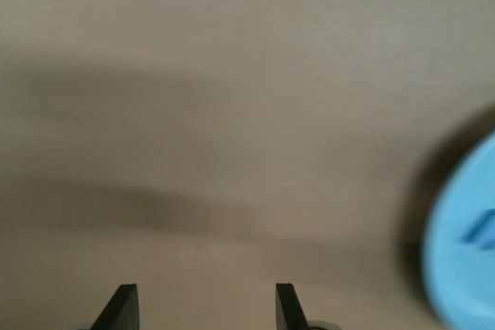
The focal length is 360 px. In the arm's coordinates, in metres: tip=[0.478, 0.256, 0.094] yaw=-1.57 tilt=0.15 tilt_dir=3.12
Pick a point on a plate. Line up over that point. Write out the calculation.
Plate: pixel (482, 315)
Where the gripper would land: (214, 214)
Error right in the image ≈ 0.197 m
Error up in the image ≈ -0.081 m
Image right, in the arm's axes = (cos(yaw), sin(yaw)) = (cos(-1.57), sin(-1.57)) = (0.001, -1.000)
Image up, in the arm's axes = (-sin(yaw), cos(yaw)) = (1.000, 0.001)
Move = error right × image right + error up × image up = 0.197 × (0.001, -1.000) + (-0.081) × (1.000, 0.001) = (-0.081, -0.197) m
Target = tip + move = (0.478, 0.256) + (-0.081, -0.197) = (0.397, 0.059) m
Distance to move = √((-0.081)² + (-0.197)²) = 0.213 m
Lined up before the move (within 0.02 m)? 0.213 ≥ 0.02, so no
